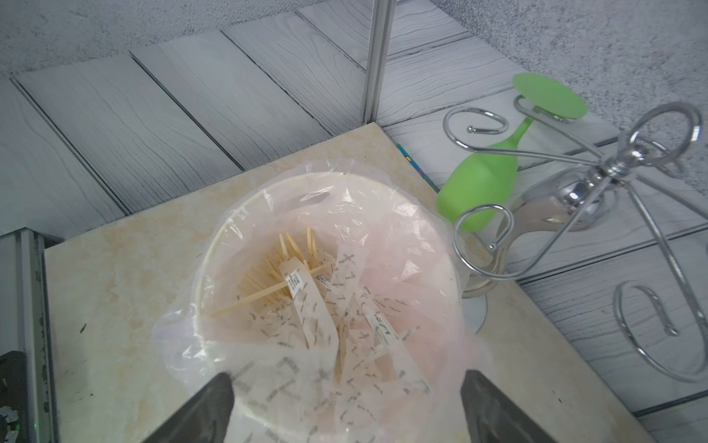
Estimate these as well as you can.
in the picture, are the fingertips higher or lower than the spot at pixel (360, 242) Lower
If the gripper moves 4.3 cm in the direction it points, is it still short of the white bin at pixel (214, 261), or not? Yes
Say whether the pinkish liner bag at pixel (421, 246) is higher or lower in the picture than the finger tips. Higher
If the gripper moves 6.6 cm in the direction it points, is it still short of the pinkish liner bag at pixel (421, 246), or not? Yes
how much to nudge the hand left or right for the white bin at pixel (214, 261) Left by 0.101 m
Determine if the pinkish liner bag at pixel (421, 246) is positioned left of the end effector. No
